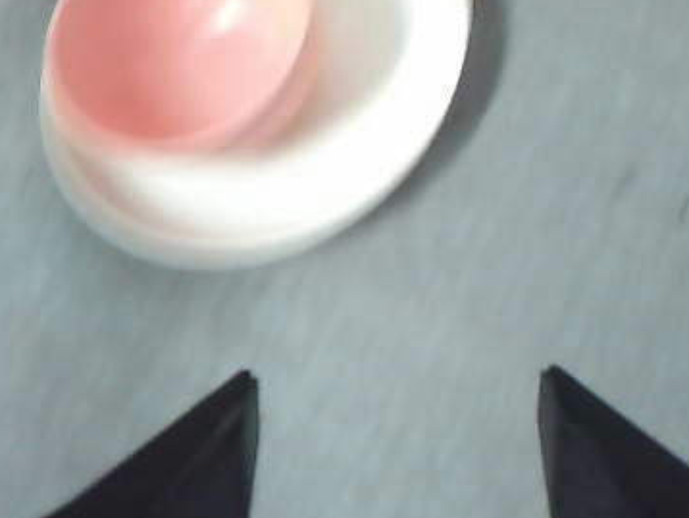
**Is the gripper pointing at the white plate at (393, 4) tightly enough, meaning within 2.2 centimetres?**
Yes.

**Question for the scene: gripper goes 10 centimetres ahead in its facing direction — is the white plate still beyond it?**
Yes.

